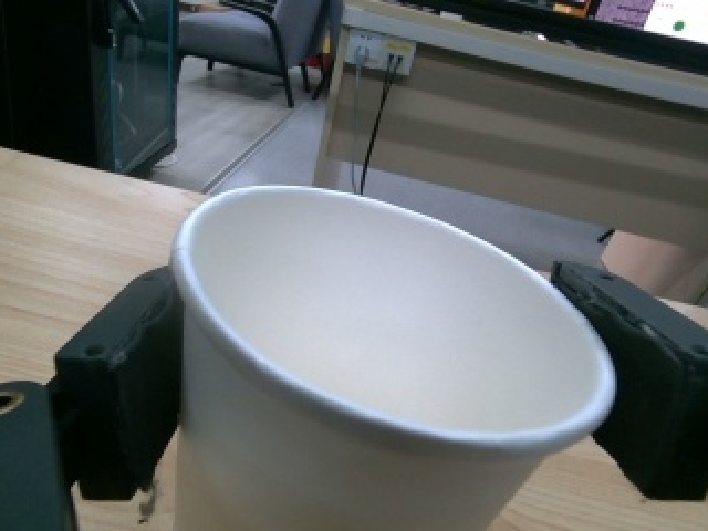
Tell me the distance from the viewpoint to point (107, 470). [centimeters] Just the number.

6.8

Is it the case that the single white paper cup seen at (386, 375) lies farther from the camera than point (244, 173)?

Nope

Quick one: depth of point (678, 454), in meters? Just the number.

0.071

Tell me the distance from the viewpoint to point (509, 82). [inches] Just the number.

48.2

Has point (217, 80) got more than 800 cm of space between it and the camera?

Nope

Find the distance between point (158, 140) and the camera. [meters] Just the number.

1.784

